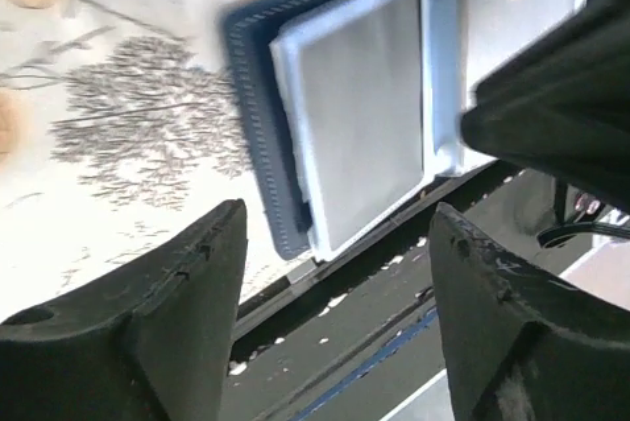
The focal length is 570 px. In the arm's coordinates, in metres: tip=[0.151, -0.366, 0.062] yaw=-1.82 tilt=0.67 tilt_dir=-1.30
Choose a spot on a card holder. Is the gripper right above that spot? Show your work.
Card holder: pixel (365, 49)
Where the gripper would land: (247, 131)
Gap right in the image ≈ 0.042 m
Gap up in the image ≈ 0.021 m
Image right, in the arm's axes = (cos(yaw), sin(yaw)) = (cos(-1.82), sin(-1.82)) = (-0.247, -0.969)
Image up, in the arm's axes = (-sin(yaw), cos(yaw)) = (0.969, -0.247)
Move = gap right × image right + gap up × image up = 0.042 × (-0.247, -0.969) + 0.021 × (0.969, -0.247) = (0.010, -0.046) m
New position = tip + move = (0.151, -0.366) + (0.010, -0.046) = (0.161, -0.412) m
Distance to move = √(0.010² + (-0.046)²) = 0.047 m
Lined up (within 0.02 m)? 0.047 ≥ 0.02, so no
